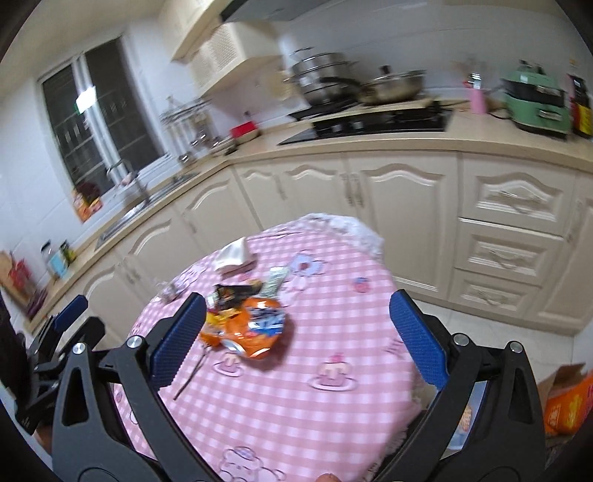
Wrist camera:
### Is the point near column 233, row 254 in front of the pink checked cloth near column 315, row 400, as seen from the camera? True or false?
false

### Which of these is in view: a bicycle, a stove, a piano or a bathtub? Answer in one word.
Stove

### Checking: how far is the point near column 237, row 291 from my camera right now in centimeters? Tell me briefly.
I'd estimate 37.8 centimetres.

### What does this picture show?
It shows a kitchen with cream cabinets along a curved-looking counter and a cloth-covered table holding some packets, seen between two gripper fingers.

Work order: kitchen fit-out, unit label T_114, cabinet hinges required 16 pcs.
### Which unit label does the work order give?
T_114

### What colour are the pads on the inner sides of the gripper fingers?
The pads are blue.

